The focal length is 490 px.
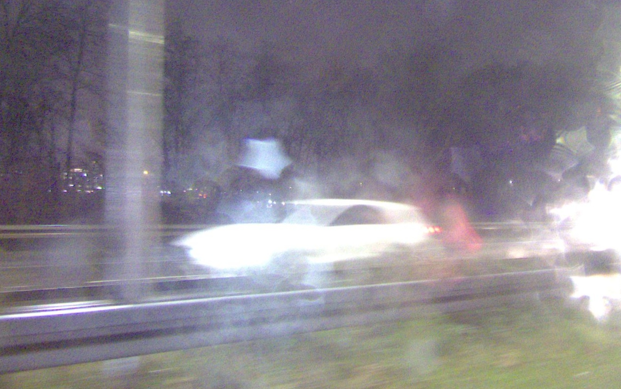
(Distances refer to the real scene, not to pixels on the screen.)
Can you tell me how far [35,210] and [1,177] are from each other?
1271 millimetres

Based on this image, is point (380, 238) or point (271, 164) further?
point (271, 164)

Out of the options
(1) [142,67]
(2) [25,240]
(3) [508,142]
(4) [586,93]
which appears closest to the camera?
(1) [142,67]

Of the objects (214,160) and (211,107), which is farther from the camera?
(211,107)

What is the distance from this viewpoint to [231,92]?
4070cm

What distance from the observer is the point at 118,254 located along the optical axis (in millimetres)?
3063

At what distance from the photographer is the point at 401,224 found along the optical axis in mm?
8809

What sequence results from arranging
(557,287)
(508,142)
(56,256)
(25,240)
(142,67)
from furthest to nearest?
(508,142), (25,240), (56,256), (557,287), (142,67)

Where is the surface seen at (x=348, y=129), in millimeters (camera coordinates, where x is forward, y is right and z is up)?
(22768, 1832, 2915)

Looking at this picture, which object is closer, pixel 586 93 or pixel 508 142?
pixel 586 93

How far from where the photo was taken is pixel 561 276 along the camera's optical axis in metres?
5.01

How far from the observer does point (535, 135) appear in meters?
32.2

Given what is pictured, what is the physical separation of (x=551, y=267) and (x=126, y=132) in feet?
13.5

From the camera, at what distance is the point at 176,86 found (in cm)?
3872

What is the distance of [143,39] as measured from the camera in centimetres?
310

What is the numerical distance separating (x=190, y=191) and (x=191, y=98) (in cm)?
2673

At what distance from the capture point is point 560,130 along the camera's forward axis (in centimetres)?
2993

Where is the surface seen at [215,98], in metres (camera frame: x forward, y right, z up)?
(35.40, -6.64, 6.55)

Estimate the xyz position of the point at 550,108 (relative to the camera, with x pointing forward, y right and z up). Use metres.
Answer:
(31.43, 16.03, 5.50)

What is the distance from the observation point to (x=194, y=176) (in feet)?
58.5

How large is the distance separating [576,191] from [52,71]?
37683 millimetres

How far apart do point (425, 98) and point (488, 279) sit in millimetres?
20704

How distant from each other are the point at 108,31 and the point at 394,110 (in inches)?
844
